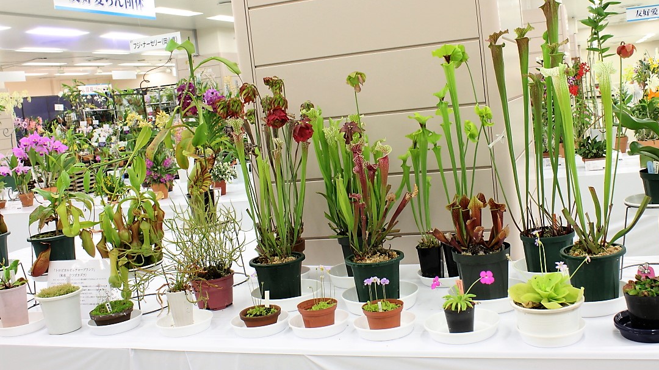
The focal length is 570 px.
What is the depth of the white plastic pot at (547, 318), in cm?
116.5
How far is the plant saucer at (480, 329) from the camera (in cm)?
127.5
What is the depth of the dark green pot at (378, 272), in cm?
150.5
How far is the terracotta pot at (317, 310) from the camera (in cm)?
137.3
